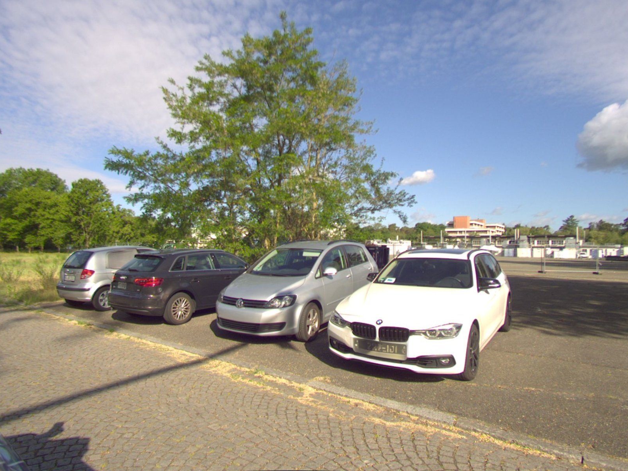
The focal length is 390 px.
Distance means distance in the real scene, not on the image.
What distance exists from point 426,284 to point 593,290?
9.95m

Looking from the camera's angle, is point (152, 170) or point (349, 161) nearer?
point (152, 170)

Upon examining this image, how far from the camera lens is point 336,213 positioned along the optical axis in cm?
1418

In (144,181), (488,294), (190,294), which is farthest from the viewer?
(144,181)

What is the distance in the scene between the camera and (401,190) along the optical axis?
1756 cm

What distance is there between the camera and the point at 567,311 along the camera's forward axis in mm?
8719

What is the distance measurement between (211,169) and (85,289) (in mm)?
6112

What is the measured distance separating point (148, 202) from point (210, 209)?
283 cm

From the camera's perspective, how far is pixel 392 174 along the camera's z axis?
62.8 feet

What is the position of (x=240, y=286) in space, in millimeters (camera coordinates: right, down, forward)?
(-1219, 814, 6405)

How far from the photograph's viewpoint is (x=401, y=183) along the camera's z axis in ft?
66.6

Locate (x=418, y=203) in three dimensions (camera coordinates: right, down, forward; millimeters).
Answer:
(4481, -1334, 17033)

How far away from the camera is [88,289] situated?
8.68 m

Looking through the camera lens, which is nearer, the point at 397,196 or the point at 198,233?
the point at 198,233

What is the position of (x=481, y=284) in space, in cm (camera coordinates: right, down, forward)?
(223, 64, 537)

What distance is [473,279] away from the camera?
626cm

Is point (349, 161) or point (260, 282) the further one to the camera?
point (349, 161)

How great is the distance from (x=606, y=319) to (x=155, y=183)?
13178 millimetres

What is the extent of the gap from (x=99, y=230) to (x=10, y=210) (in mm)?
21435

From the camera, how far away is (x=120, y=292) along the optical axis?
7378 mm

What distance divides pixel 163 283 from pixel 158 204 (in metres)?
6.00

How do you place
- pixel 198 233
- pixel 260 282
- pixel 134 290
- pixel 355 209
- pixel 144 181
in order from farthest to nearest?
1. pixel 355 209
2. pixel 144 181
3. pixel 198 233
4. pixel 134 290
5. pixel 260 282

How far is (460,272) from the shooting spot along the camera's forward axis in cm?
729
